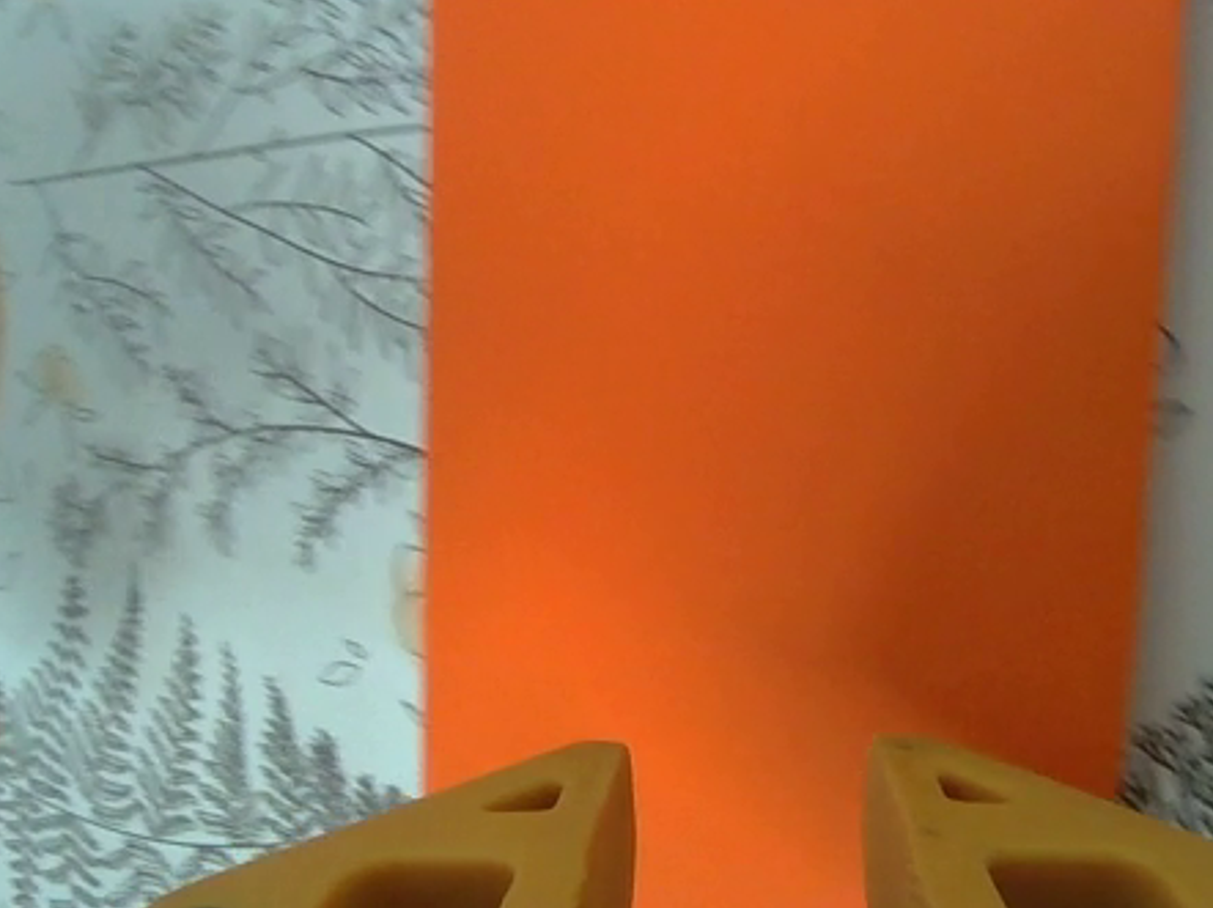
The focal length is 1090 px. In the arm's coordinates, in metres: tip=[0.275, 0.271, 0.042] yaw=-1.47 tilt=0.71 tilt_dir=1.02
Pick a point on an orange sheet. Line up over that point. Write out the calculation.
Orange sheet: pixel (810, 20)
Where the gripper would land: (887, 712)
Offset right in the image: about -0.009 m
Offset up in the image: about 0.073 m
Image right, in the arm's axes = (cos(yaw), sin(yaw)) = (cos(-1.47), sin(-1.47)) = (0.101, -0.995)
Image up, in the arm's axes = (-sin(yaw), cos(yaw)) = (0.995, 0.101)
Move = offset right * image right + offset up * image up = -0.009 * (0.101, -0.995) + 0.073 * (0.995, 0.101) = (0.072, 0.016) m
Target = tip + move = (0.275, 0.271) + (0.072, 0.016) = (0.347, 0.287) m
Length of the move = sqrt(0.072^2 + 0.016^2) = 0.074 m
Already lined up (within 0.02 m)? 0.074 >= 0.02, so no
